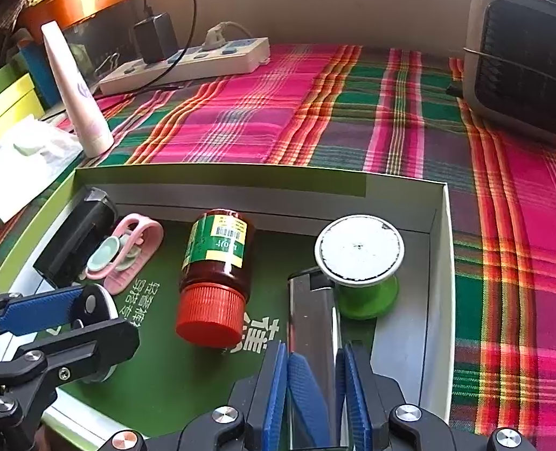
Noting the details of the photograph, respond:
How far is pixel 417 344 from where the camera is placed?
0.123 meters

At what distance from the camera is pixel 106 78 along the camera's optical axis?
0.428m

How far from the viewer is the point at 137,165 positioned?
0.190 metres

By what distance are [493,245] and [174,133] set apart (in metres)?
0.262

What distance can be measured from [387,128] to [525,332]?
0.582ft

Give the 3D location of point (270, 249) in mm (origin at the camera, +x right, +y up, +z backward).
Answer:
(-4, -12, -171)

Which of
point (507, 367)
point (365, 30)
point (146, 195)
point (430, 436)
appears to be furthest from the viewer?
point (365, 30)

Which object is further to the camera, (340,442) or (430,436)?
(340,442)

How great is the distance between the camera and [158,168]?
7.31 inches

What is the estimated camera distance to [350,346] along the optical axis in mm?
107

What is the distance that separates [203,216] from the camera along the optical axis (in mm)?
151

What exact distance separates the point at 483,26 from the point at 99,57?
0.624 m

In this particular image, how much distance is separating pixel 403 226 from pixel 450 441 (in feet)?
0.389

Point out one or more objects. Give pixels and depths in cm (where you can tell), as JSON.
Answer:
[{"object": "small heater", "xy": [535, 63], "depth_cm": 17.4}, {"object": "green-lined tray", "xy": [441, 251]}, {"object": "red-capped brown bottle", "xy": [215, 273], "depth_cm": 12.9}, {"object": "silver lighter", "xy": [314, 337], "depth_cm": 11.9}, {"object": "green spool", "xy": [360, 262], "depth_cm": 11.8}]

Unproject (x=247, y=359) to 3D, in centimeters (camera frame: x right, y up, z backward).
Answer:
(-1.4, -5.6, -13.2)

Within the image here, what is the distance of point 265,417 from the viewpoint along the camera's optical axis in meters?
0.073

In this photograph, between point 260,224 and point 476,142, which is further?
point 476,142

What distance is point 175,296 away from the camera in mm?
160
